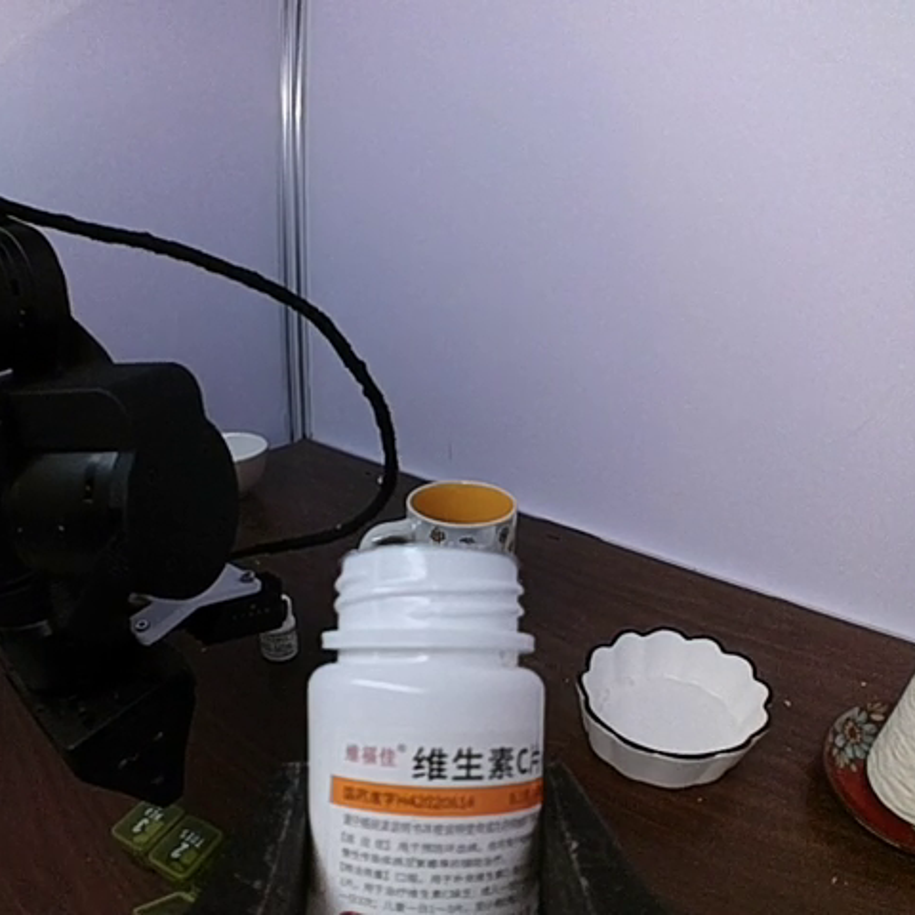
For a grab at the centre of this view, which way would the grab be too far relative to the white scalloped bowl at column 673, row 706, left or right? Left.
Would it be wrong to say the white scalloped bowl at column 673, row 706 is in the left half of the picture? Yes.
